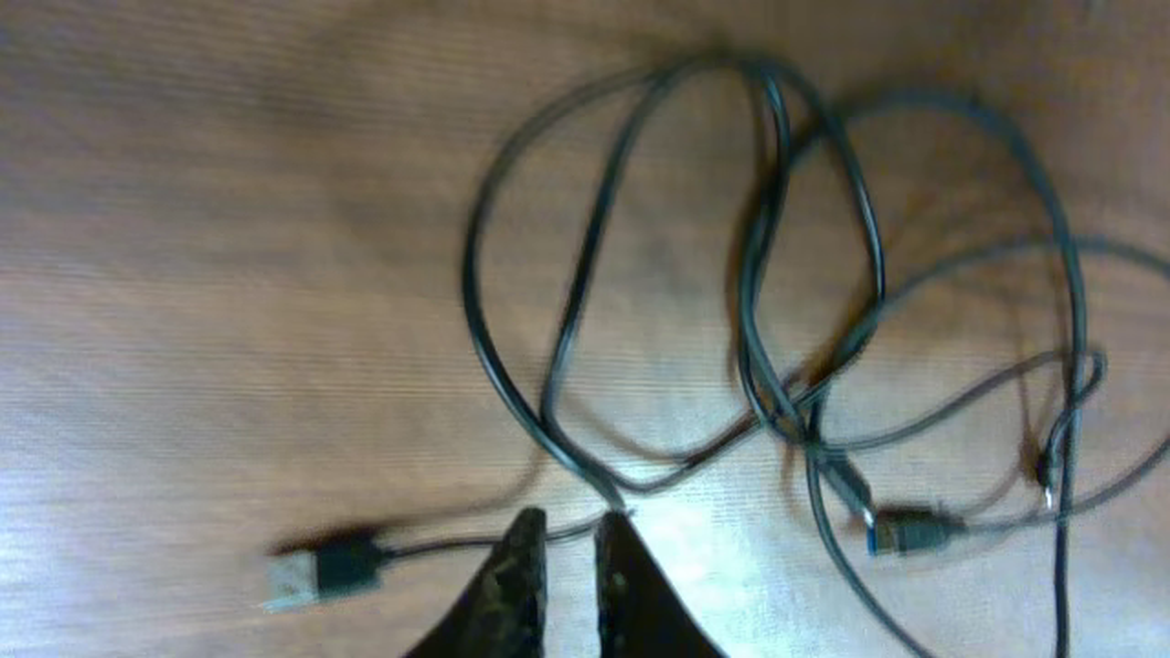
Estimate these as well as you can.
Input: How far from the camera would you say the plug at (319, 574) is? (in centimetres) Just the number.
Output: 16.1
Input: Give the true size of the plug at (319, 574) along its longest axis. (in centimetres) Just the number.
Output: 3.2
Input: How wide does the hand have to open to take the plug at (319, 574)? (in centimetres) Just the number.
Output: 1.5
